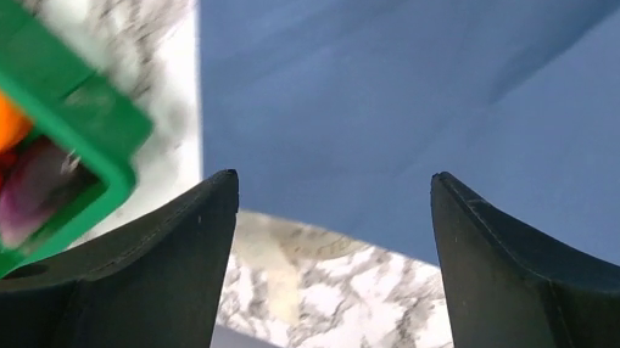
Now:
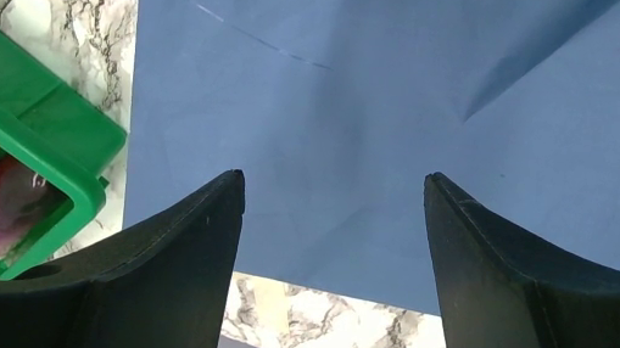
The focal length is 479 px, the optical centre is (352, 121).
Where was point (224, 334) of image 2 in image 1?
[234, 327]
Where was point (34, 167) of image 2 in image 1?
[69, 148]
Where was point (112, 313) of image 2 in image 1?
on the gripper
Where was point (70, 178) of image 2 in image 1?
[105, 159]
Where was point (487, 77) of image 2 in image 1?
[509, 71]
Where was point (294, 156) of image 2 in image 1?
[318, 146]
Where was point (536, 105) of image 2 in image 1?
[553, 99]
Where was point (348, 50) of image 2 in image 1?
[378, 43]
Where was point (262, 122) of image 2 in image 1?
[289, 112]
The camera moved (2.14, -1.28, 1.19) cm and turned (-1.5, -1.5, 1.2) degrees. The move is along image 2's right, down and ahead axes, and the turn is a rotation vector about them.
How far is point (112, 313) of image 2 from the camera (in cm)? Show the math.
In image 1: it moves with the camera, so can't triangulate
Estimated depth ≈ 6.8 cm
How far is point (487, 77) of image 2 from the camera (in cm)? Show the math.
In image 1: (509, 71)
Lens distortion: small
With the camera's turn undone = (509, 71) rotated by (1.5, 1.5, -1.2) degrees = (522, 54)
Parallax in x = 522 - 487 = 35 px
Pixels from centre = 522 - 352 = 170 px
Depth = (focal length × move right - pixels from centre × move ahead) / parallax = (479 × 2.14 - 170 × 1.19) / 35 = (1025.06 - 202.3) / 35 = 822.76 / 35 = 23.5 cm
